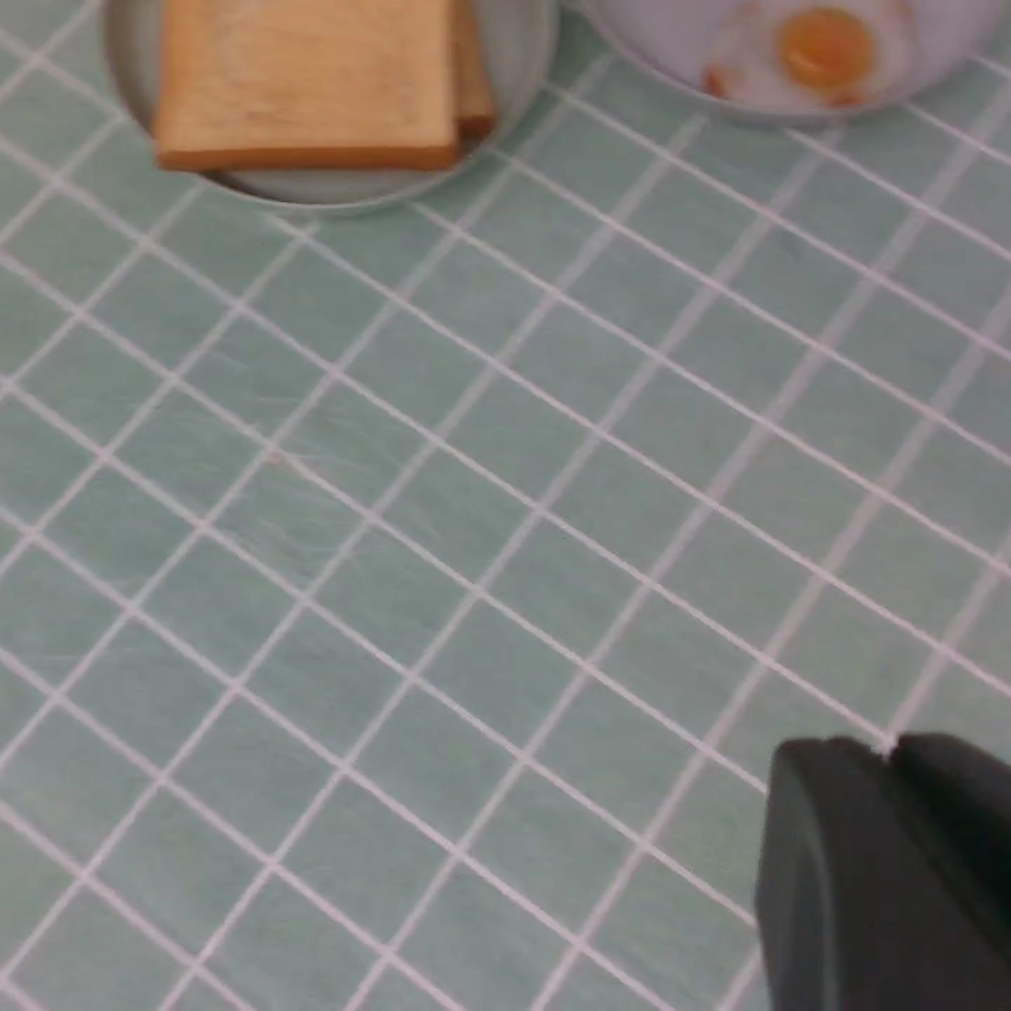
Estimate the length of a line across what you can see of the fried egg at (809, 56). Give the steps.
Physical span ≈ 8.4 cm
Edges: (711, 56), (913, 56)
Span in pixels = 913 − 711 = 202 px
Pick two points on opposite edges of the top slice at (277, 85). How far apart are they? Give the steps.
Physical span ≈ 11.9 cm
Edges: (163, 85), (455, 85)
Span in pixels = 455 − 163 = 292 px
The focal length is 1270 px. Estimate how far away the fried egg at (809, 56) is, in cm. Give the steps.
Distance from the camera = focal length × physical span ÷ span in pixels = 1270 × 8.4 ÷ 202 = 52.8 cm
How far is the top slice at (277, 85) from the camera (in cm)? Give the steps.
Distance from the camera = focal length × physical span ÷ span in pixels = 1270 × 11.9 ÷ 292 = 51.8 cm
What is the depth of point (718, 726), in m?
0.45
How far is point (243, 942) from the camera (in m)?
0.42
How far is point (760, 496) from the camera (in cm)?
47.8
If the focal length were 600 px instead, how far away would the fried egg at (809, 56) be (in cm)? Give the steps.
Distance from the camera = focal length × physical span ÷ span in pixels = 600 × 8.4 ÷ 202 = 25.0 cm
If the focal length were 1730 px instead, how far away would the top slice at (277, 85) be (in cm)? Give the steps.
Distance from the camera = focal length × physical span ÷ span in pixels = 1730 × 11.9 ÷ 292 = 70.5 cm
